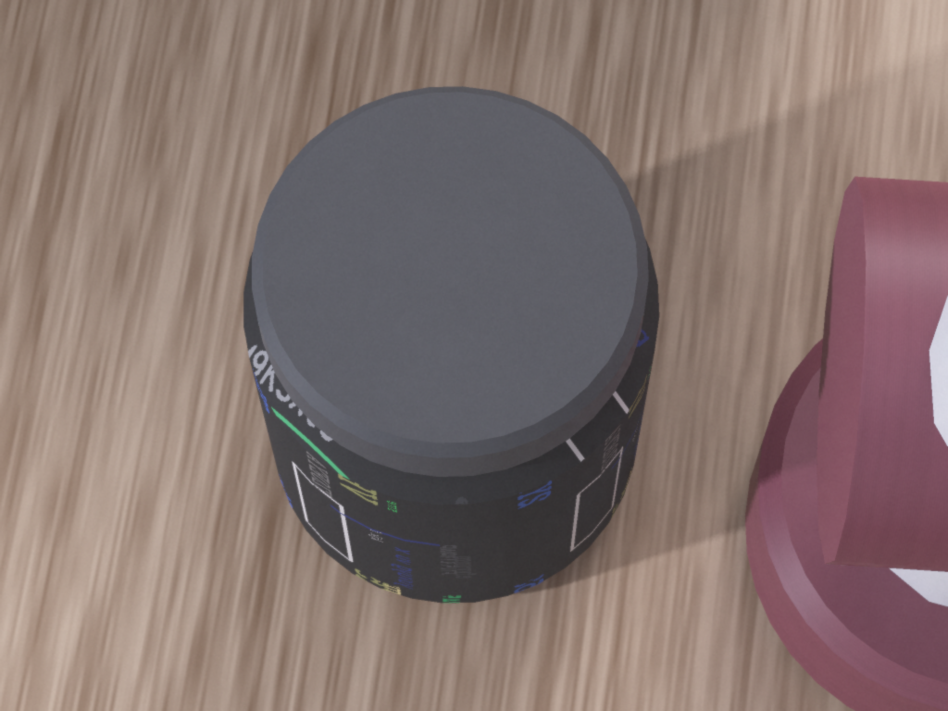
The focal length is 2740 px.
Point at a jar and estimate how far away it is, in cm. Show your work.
Location: (452, 341)
Edges: (243, 306), (649, 380)
Span in the image = sqrt((649 - 243)**2 + (380 - 306)**2) = 413 px
Physical span ~ 7.2 cm
Depth = focal length * physical span / span in the image = 2740 * 7.2 / 413 = 47.8 cm
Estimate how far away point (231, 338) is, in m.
0.561
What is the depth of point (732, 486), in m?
0.550
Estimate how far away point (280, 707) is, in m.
0.536
